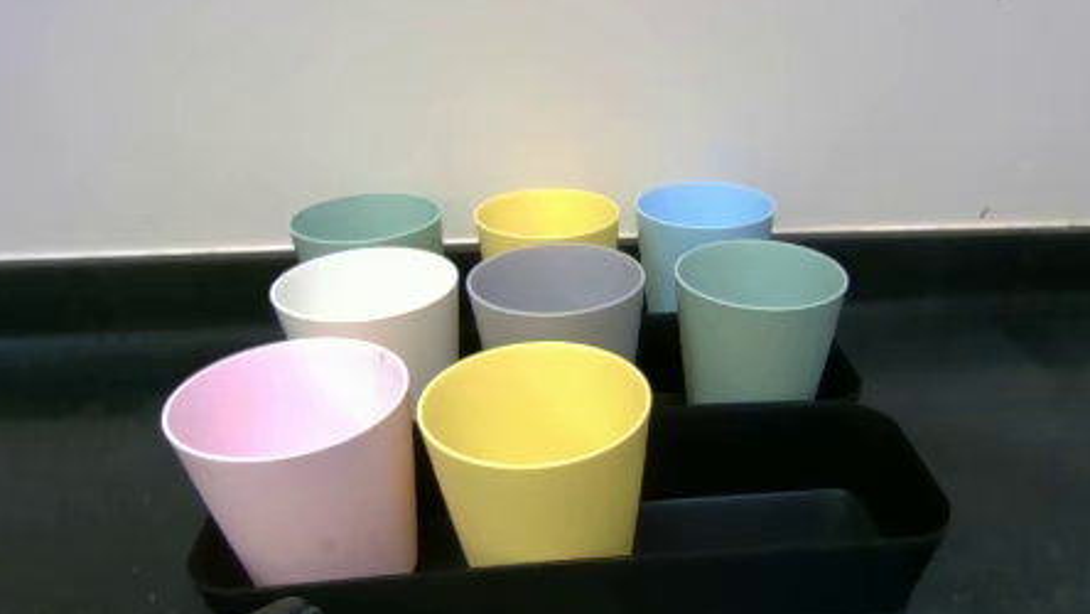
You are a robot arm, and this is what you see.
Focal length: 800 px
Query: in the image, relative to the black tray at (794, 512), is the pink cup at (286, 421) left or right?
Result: left
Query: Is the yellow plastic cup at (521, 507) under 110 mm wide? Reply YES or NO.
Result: YES
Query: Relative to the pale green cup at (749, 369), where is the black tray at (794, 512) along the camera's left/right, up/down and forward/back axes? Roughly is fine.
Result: right: 19 mm; down: 64 mm; back: 5 mm
